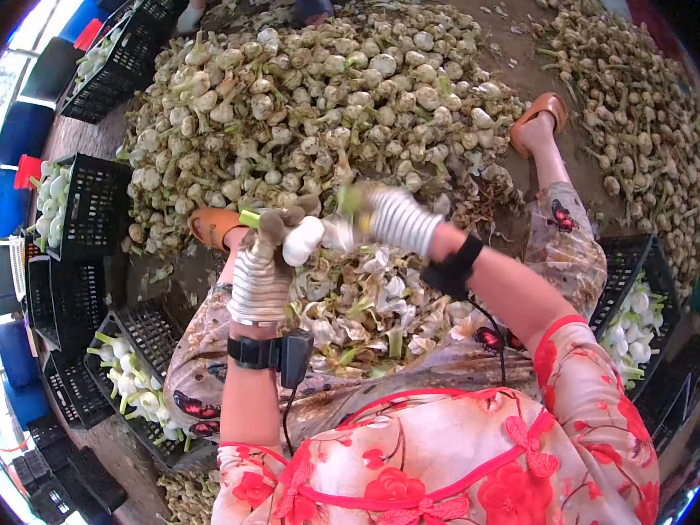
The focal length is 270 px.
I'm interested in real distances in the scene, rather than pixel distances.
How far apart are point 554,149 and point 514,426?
60.1 centimetres

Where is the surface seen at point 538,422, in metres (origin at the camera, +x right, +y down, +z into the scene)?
(0.150, 0.123, 0.144)

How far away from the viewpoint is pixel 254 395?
27.0cm

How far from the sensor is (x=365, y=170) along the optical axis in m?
0.617

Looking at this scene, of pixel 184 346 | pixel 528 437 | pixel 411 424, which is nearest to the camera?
pixel 528 437

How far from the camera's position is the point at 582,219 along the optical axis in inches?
13.65

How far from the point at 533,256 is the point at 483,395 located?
328 millimetres

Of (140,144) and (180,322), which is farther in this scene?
(180,322)

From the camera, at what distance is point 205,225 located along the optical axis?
1.941 feet

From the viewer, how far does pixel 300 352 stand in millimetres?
282

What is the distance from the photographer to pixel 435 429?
18.9 cm

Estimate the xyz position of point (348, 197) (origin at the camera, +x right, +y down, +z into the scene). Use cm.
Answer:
(-0.1, -8.7, 35.3)

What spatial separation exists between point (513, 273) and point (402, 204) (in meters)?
0.152

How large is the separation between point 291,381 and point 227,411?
0.092 meters

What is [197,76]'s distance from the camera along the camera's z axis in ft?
1.262

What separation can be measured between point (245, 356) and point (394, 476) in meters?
0.202

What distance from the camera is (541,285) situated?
23.9cm

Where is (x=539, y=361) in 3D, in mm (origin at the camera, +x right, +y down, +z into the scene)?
(203, 102, 219)

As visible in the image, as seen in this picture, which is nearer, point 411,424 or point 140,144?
point 411,424

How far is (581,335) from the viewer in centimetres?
19.1

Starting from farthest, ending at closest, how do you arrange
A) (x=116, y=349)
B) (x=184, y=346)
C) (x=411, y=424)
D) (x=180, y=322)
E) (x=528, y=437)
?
(x=180, y=322) → (x=116, y=349) → (x=184, y=346) → (x=411, y=424) → (x=528, y=437)

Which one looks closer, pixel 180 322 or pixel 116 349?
pixel 116 349

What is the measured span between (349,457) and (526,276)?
0.832 feet
